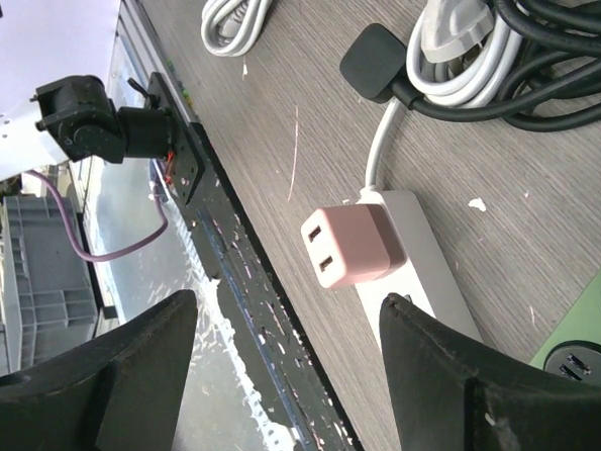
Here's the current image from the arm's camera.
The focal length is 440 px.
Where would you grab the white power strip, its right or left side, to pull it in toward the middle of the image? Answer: Left
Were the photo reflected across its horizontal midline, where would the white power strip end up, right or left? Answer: Right
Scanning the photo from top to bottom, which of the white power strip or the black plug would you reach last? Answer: The white power strip
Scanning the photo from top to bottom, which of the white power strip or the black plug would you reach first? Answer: The black plug
